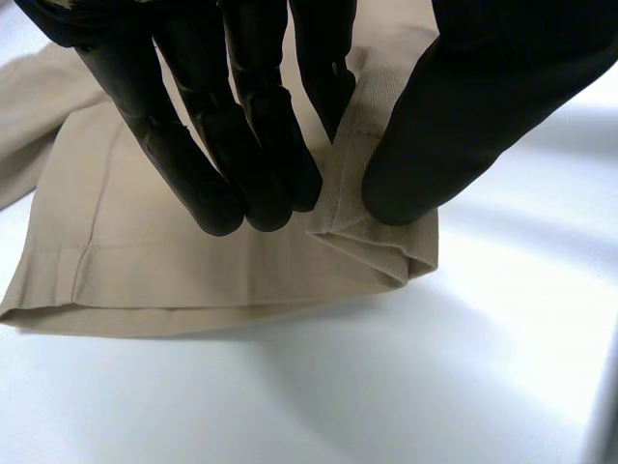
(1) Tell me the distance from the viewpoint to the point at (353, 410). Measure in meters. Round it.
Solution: 0.17 meters
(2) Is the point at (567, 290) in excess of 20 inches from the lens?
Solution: no
